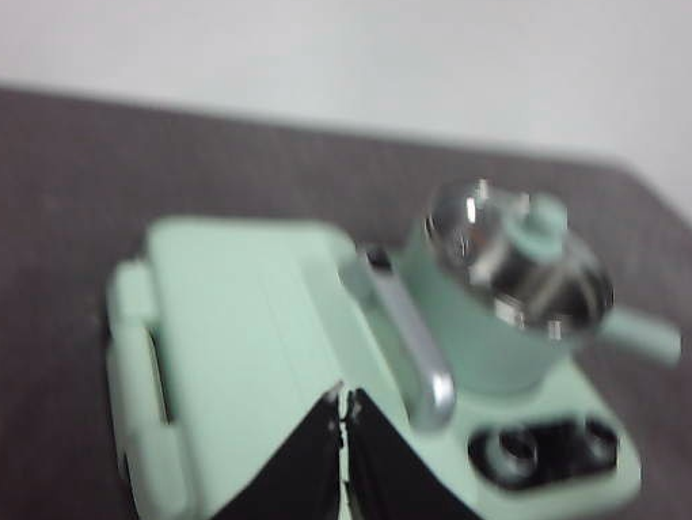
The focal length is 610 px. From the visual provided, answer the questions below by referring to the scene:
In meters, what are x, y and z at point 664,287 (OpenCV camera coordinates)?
(0.418, 0.036, 0.815)

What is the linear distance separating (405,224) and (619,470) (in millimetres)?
347

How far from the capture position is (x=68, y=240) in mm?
514

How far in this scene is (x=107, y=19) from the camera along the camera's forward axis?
63.6cm

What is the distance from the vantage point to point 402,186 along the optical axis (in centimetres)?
77.5

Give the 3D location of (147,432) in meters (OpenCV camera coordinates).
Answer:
(-0.107, 0.093, 0.331)

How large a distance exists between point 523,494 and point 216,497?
8.24 inches

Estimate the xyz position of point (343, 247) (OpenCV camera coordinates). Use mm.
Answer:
(-2, -10, 498)

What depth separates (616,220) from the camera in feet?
3.011

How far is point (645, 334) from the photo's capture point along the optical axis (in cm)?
50.2

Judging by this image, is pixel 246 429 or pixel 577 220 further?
pixel 577 220

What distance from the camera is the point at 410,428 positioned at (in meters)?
0.377

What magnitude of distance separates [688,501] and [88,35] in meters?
0.726

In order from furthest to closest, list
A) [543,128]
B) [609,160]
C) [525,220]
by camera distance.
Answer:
[609,160], [543,128], [525,220]

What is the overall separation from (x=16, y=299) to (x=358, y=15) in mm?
499

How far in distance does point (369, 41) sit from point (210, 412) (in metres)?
0.566

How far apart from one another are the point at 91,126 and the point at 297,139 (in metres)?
0.243

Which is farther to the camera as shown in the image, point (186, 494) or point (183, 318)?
point (183, 318)

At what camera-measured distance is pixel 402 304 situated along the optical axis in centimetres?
40.9

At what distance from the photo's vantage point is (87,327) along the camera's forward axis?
45.8 centimetres

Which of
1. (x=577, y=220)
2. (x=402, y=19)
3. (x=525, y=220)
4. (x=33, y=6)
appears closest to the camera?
(x=525, y=220)

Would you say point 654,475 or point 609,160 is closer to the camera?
point 654,475

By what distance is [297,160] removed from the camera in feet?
2.407
